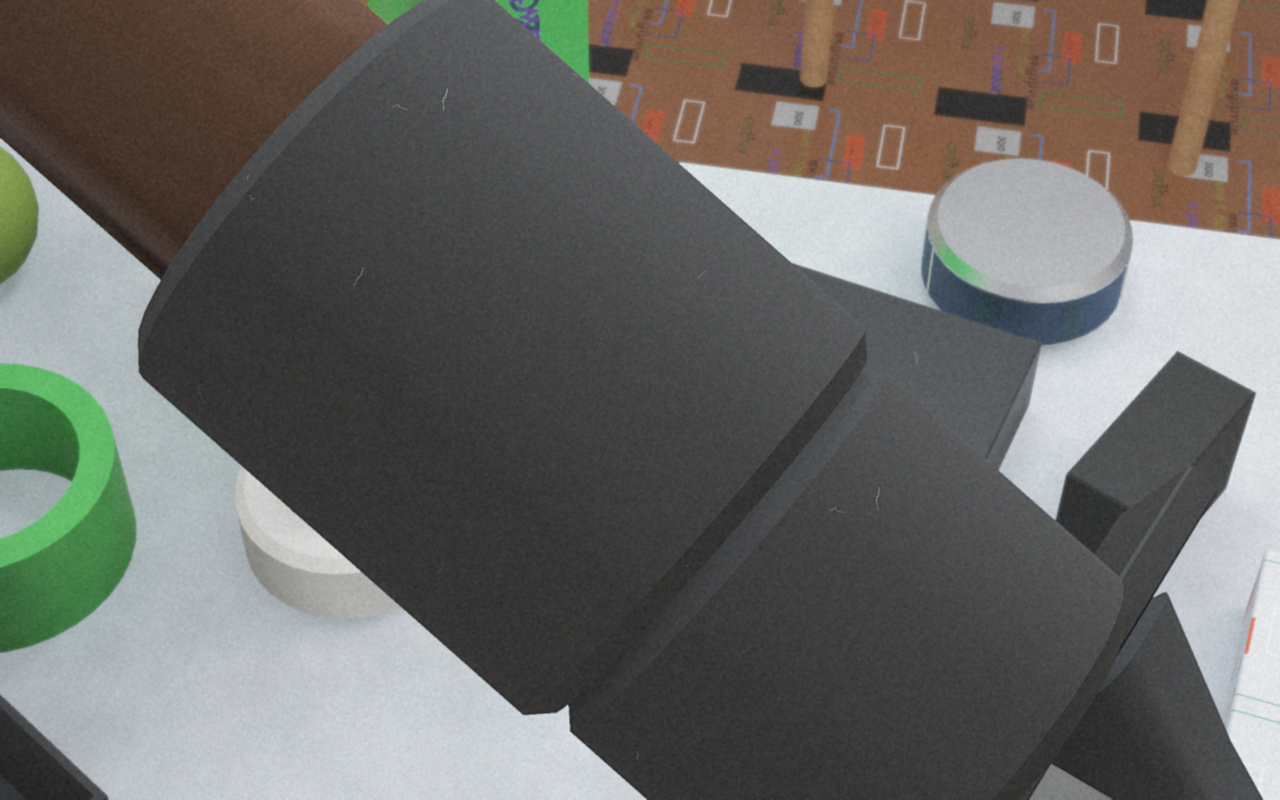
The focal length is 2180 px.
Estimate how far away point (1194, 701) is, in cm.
31.6
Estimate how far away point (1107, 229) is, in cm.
89.9
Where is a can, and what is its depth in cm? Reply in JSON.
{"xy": [1027, 250], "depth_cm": 89.1}
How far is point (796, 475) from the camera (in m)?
0.280
